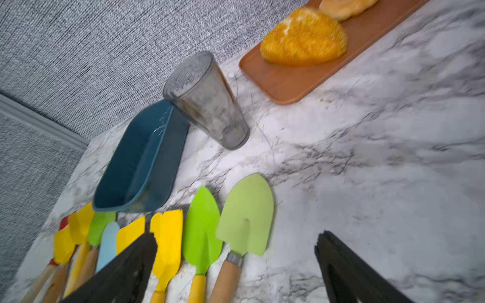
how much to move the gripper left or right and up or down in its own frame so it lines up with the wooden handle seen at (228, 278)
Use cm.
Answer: 1.0 centimetres to the left, 12.6 centimetres down
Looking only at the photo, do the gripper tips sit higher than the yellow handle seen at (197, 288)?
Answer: yes
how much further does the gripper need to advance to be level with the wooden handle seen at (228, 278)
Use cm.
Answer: 4.9 centimetres
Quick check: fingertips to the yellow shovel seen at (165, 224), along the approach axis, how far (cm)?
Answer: 13.5 centimetres
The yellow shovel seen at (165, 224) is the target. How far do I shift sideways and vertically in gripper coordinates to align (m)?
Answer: 0.118 metres to the left, 0.145 metres down
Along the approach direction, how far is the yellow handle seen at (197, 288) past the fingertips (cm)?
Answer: 5.2 centimetres
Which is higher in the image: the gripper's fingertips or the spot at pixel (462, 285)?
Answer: the gripper's fingertips
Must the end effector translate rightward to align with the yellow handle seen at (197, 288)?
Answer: no
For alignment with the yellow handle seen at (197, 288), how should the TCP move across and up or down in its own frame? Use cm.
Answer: 4.8 centimetres to the left, 15.2 centimetres down
